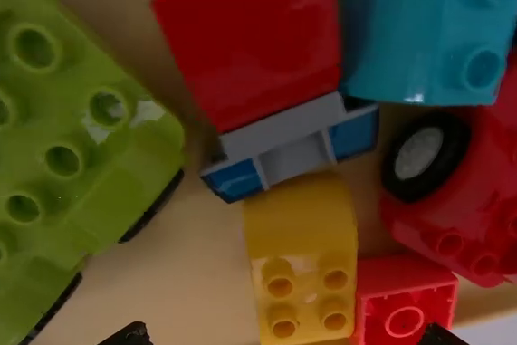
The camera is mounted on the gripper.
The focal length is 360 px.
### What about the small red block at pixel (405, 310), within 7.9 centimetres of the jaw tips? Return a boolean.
True

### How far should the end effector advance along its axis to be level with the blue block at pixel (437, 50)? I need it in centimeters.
1.0 centimetres

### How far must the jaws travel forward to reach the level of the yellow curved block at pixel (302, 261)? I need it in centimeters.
1.7 centimetres

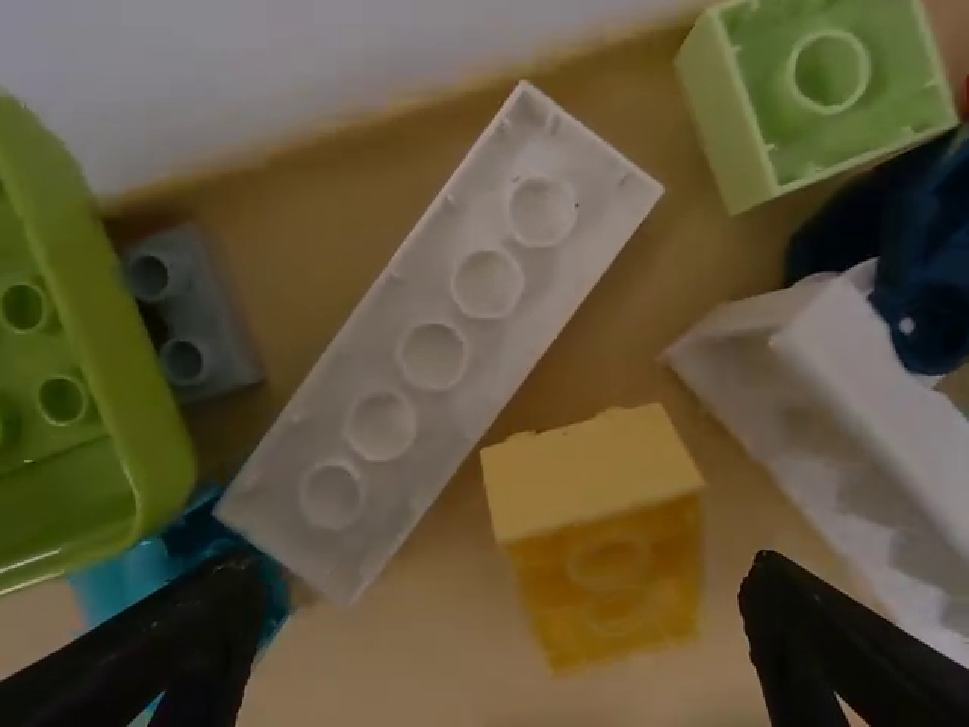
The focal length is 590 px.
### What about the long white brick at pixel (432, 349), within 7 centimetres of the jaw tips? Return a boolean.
True

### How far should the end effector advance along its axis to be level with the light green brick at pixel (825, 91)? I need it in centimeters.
3.8 centimetres

